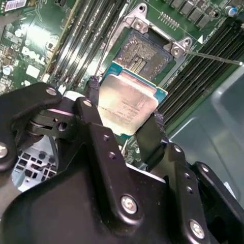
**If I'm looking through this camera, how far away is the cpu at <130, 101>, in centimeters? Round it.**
14

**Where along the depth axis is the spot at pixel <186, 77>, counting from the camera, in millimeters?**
225

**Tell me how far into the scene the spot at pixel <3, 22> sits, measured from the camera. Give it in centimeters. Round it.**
15

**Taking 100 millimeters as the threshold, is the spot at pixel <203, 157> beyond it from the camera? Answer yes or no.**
Yes

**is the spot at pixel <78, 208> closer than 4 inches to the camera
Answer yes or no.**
Yes

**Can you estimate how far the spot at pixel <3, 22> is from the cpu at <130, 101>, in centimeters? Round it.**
11

